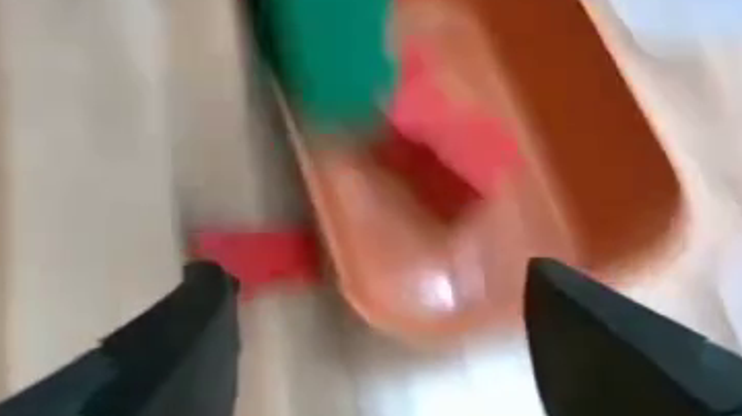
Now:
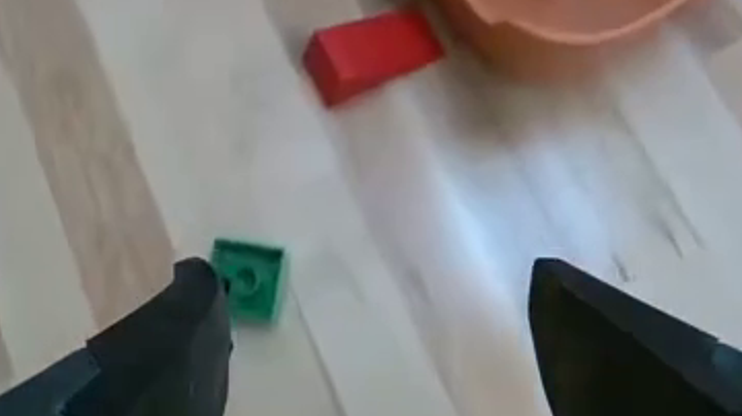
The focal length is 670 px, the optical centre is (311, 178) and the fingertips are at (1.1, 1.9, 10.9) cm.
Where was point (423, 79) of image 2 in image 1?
[295, 296]
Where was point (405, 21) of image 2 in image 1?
[292, 238]
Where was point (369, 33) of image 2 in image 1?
[252, 243]
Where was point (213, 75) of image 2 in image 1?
[105, 236]
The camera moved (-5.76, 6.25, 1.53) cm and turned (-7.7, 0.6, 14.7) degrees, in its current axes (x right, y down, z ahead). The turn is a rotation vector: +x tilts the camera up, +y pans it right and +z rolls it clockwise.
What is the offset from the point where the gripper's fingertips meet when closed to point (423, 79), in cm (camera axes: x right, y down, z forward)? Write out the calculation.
Same point in image 1: (295, 296)
Lens distortion: small
Corrected for the turn = (295, 296) rotated by (7.7, -0.6, -14.7) degrees = (307, 207)
Shift in y = 207 − 79 = 128 px
Pixels from centre = 207 − 178 = 29 px
Depth = (focal length × move down − pixels from centre × move ahead) ÷ shift = (670 × 6.25 − 29 × 1.53) ÷ 128 = (4187.5 − 44.37) ÷ 128 = 4143.13 ÷ 128 = 32.4 cm
Right of the camera = (x − centre x) × depth ÷ focal length = (423 − 311) × 32.4 ÷ 670 = 5.4 cm
Down from the camera = (y − centre y) × depth ÷ focal length = (79 − 178) × 32.4 ÷ 670 = -4.8 cm
From the fingertips = (right, down, depth) − fingertips = (5.4, -4.8, 32.4) − (1.1, 1.9, 10.9) = (4.3, -6.7, 21.5) cm
If I closed now, would that point be between the fingertips? no
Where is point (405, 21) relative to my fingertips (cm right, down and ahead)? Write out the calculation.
Same point in image 1: (292, 238)
Lens distortion: small
Corrected for the turn = (292, 238) rotated by (7.7, -0.6, -14.7) degrees = (289, 153)
Shift in y = 153 − 21 = 132 px
Pixels from centre = 153 − 178 = -25 px
Depth = (focal length × move down − pixels from centre × move ahead) ÷ shift = (670 × 6.25 − (-25) × 1.53) ÷ 132 = (4187.5 − (-38.25)) ÷ 132 = 4225.75 ÷ 132 = 32.0 cm
Right of the camera = (x − centre x) × depth ÷ focal length = (405 − 311) × 32.0 ÷ 670 = 4.5 cm
Down from the camera = (y − centre y) × depth ÷ focal length = (21 − 178) × 32.0 ÷ 670 = -7.5 cm
From the fingertips = (right, down, depth) − fingertips = (4.5, -7.5, 32.0) − (1.1, 1.9, 10.9) = (3.4, -9.4, 21.1) cm
If I closed now, would that point be between the fingertips? no
